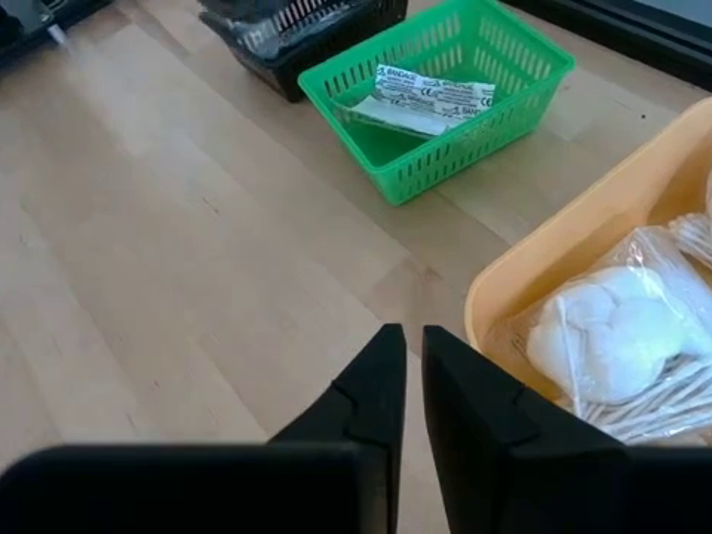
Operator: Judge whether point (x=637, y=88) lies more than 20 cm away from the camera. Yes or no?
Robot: yes
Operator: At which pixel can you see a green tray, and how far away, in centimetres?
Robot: (x=433, y=104), 34.7 cm
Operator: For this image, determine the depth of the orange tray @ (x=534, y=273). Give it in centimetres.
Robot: about 24.1 cm
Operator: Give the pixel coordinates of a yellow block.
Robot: yellow block not found
